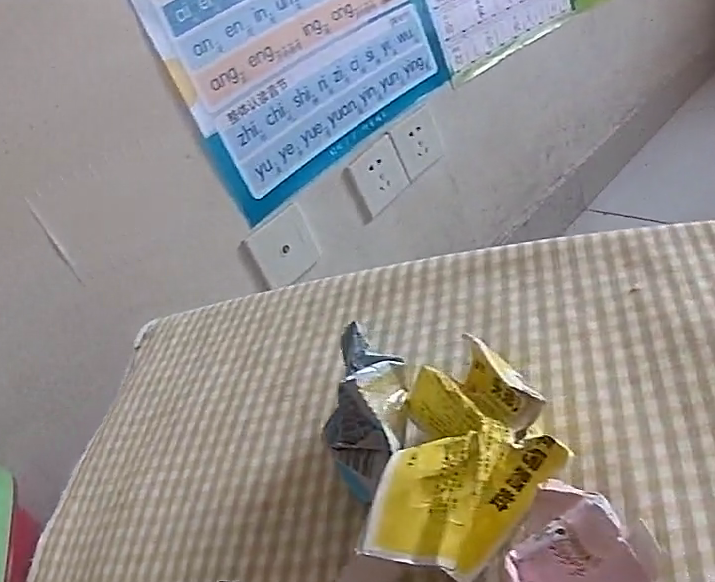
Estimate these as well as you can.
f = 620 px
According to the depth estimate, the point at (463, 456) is 207 mm from the camera.
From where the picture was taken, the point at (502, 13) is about 943 mm away.
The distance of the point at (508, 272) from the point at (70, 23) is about 512 mm.
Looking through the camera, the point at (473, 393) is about 246 mm away.
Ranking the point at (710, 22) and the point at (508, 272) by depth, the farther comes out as the point at (710, 22).
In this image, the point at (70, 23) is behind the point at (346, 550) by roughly 292 mm.
